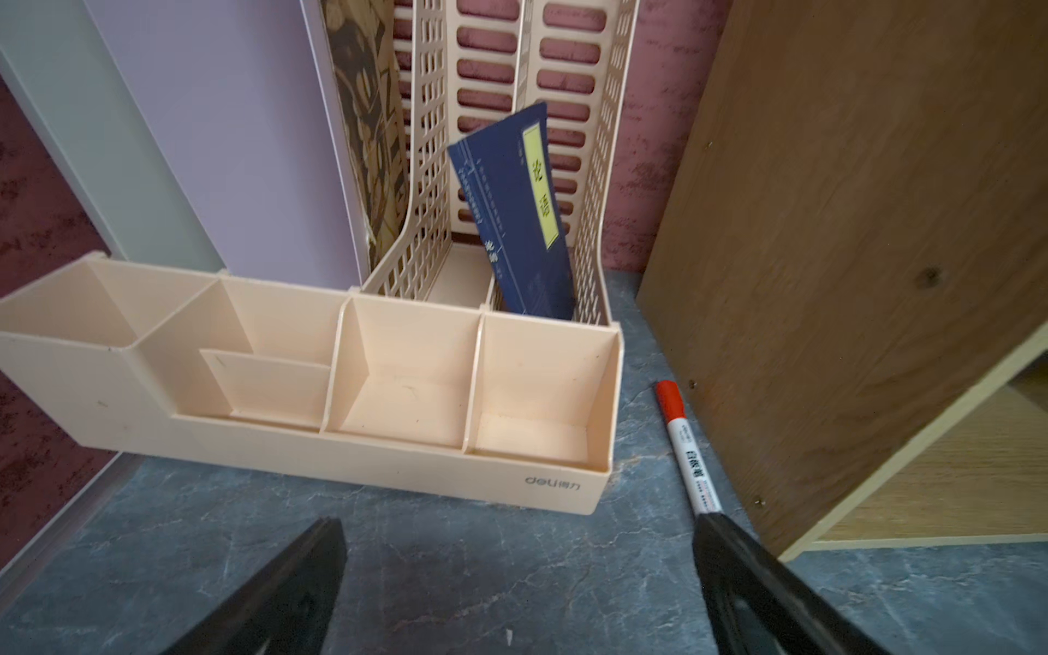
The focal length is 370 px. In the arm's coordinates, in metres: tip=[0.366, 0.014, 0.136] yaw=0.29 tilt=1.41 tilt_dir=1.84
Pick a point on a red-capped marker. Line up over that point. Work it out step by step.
Red-capped marker: at (704, 499)
Spot straight below the gripper: below the picture
Gap right in the picture ≈ 0.129 m
Gap up in the picture ≈ 0.079 m
Picture right, in the arm's axes = (cos(yaw), sin(yaw)) = (cos(0.29), sin(0.29)) = (0.958, 0.286)
Picture up, in the arm's axes = (-sin(yaw), cos(yaw)) = (-0.286, 0.958)
Move = gap right × picture right + gap up × picture up = 0.129 × (0.958, 0.286) + 0.079 × (-0.286, 0.958) = (0.101, 0.113) m
Goal = tip + move = (0.366, 0.014) + (0.101, 0.113) = (0.467, 0.127) m
Length of the move = √(0.101² + 0.113²) = 0.152 m
Lined up to begin with (within 0.02 m)? 0.152 ≥ 0.02, so no
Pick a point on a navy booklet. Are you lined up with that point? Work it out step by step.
Navy booklet: at (500, 160)
Spot straight below the gripper: below the picture
Gap right in the picture ≈ -0.017 m
Gap up in the picture ≈ 0.220 m
Picture right, in the arm's axes = (cos(yaw), sin(yaw)) = (cos(0.29), sin(0.29)) = (0.958, 0.286)
Picture up, in the arm's axes = (-sin(yaw), cos(yaw)) = (-0.286, 0.958)
Move = gap right × picture right + gap up × picture up = -0.017 × (0.958, 0.286) + 0.220 × (-0.286, 0.958) = (-0.079, 0.206) m
Goal = tip + move = (0.366, 0.014) + (-0.079, 0.206) = (0.287, 0.220) m
Length of the move = √((-0.079)² + 0.206²) = 0.221 m
Lined up (within 0.02 m)? 0.221 ≥ 0.02, so no
